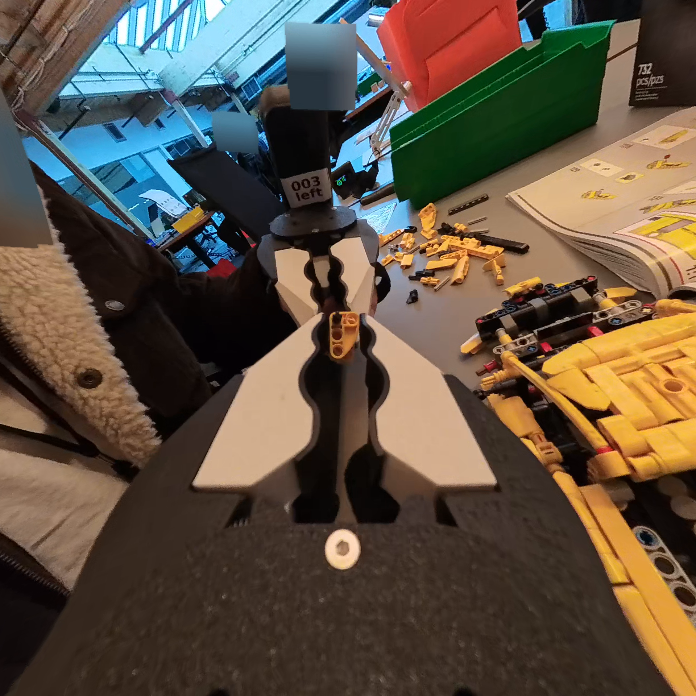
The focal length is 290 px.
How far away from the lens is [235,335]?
0.413 m

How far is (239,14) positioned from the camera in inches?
182.61

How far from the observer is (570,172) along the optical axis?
35.3 centimetres

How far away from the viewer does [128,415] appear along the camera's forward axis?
0.228 metres

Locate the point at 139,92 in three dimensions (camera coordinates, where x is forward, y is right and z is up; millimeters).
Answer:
(4965, -3547, 4342)

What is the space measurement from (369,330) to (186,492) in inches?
3.20

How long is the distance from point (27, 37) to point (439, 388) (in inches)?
253.86

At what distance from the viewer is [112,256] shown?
0.309 m

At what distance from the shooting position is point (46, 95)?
390.0 centimetres

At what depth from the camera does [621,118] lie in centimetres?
38.4

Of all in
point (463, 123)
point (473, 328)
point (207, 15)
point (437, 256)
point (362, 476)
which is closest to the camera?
point (362, 476)

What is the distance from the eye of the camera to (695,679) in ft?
0.265

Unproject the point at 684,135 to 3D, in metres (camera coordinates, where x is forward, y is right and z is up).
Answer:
(0.299, 0.345, 0.217)

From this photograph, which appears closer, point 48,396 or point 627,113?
point 48,396

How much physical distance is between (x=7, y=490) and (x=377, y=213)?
2.029 ft

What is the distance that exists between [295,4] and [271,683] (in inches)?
279.78

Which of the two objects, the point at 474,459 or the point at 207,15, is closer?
the point at 474,459

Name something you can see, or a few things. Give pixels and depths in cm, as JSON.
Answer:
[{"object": "open instruction booklet", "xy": [620, 219], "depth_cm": 25.0}, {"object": "green bin", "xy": [489, 123], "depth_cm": 40.9}]
